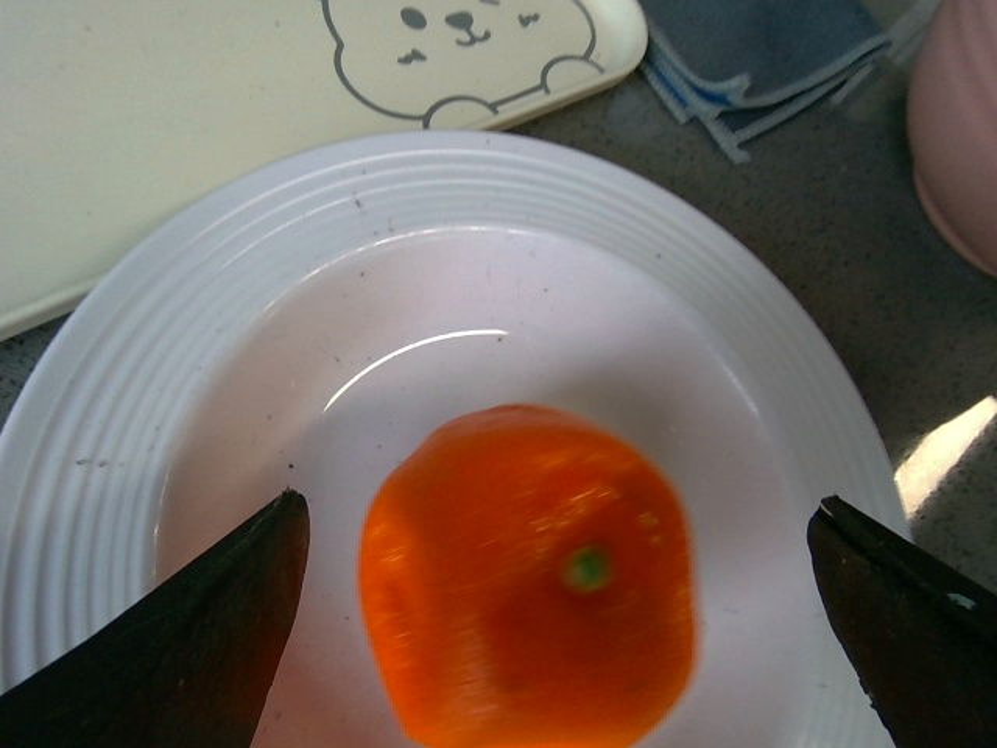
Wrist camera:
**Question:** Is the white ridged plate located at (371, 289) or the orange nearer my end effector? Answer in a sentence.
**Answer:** Given the white ridged plate and the orange, the closer one to the gripper is the orange.

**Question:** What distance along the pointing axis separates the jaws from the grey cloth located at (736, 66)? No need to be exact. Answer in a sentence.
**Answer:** Along where the gripper points, the separation between its tips and the grey cloth is 214 mm.

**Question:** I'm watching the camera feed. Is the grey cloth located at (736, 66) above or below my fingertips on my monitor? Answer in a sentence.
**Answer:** The grey cloth located at (736, 66) appears above the fingertips in the picture.

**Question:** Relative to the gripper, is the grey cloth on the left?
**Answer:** No.

